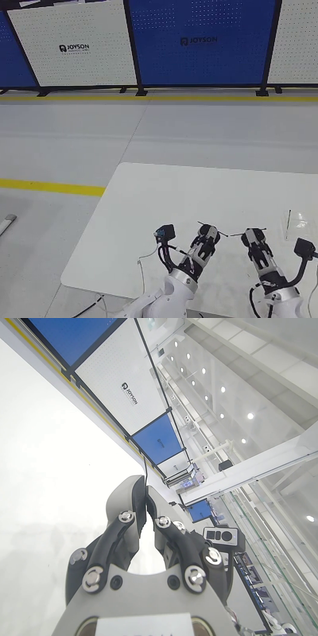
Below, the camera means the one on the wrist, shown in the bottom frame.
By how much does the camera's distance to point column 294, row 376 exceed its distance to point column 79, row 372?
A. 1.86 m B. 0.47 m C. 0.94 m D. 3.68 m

C

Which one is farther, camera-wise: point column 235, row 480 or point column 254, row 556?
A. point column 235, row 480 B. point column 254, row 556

B

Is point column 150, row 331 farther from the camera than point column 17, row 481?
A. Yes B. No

A

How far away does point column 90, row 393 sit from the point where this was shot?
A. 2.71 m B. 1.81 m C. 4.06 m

B

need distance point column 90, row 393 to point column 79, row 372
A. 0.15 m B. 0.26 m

B

